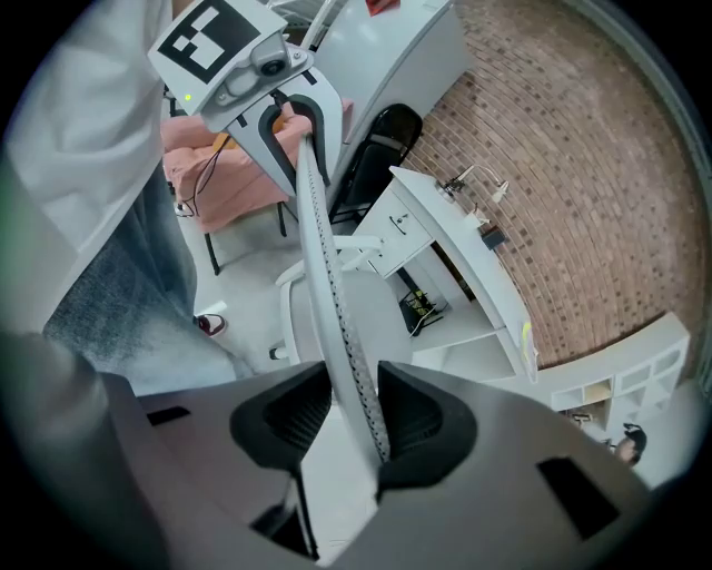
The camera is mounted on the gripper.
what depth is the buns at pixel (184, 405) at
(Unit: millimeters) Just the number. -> Not found
i need the depth for the desk at pixel (444, 238)
(Unit: millimeters) Just the number. -> 643
Depth estimate for the surface at (451, 256), please. (Unit: millimeters) Just the number. -> 657
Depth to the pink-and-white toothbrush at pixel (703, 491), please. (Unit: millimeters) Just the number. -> Not in the image
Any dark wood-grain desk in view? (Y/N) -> N
